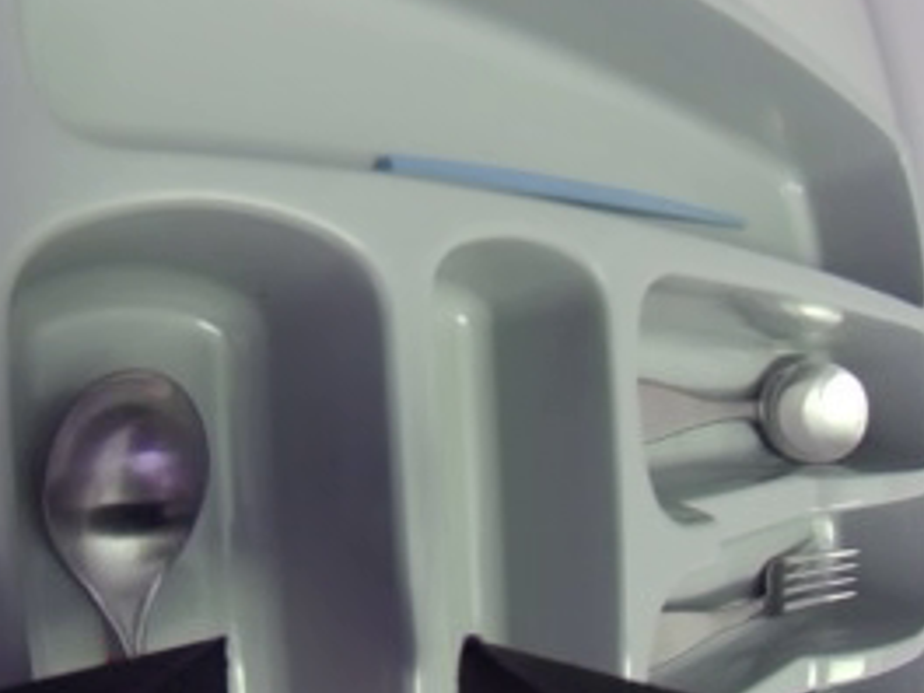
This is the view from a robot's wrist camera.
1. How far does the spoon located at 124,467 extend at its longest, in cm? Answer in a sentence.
The maximum extent of the spoon located at 124,467 is roughly 3.7 centimetres.
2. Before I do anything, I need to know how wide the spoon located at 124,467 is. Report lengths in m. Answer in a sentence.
A grasp on the spoon located at 124,467 requires a jaw opening of about 0.025 metres.
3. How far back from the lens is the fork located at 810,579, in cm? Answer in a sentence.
The fork located at 810,579 sits 28.1 centimetres from the camera.
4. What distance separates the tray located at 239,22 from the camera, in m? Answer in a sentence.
The range from the camera to the tray located at 239,22 is 0.152 metres.
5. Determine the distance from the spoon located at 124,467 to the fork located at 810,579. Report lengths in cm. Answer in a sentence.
Measured point to point, the spoon located at 124,467 and the fork located at 810,579 are 27.5 centimetres apart.
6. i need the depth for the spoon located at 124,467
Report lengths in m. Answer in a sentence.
The spoon located at 124,467 lies at roughly 0.127 metres from the camera.
